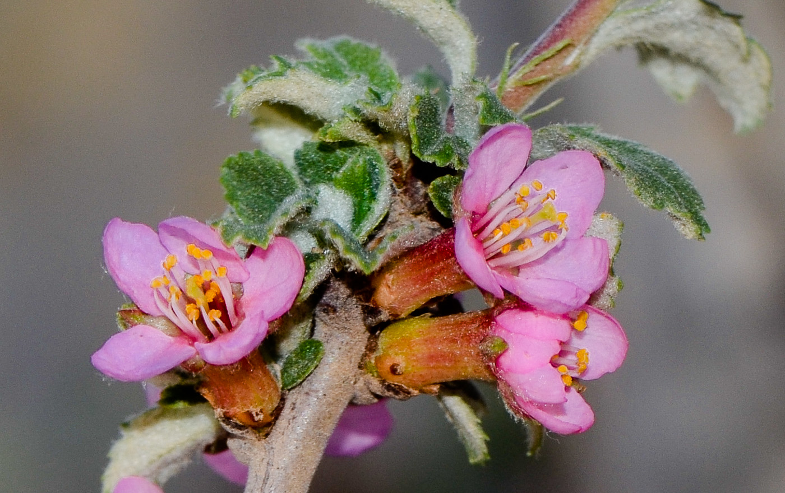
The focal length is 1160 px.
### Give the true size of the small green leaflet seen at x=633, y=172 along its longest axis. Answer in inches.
Probably 0.4 in.

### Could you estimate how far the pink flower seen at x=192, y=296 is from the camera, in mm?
Somewhere near 59 mm.

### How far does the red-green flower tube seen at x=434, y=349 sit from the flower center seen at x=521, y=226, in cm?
It's about 0.8 cm.

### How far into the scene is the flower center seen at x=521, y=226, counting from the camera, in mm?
Close to 61 mm.

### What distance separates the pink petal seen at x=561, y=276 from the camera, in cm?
5.9 cm or so.

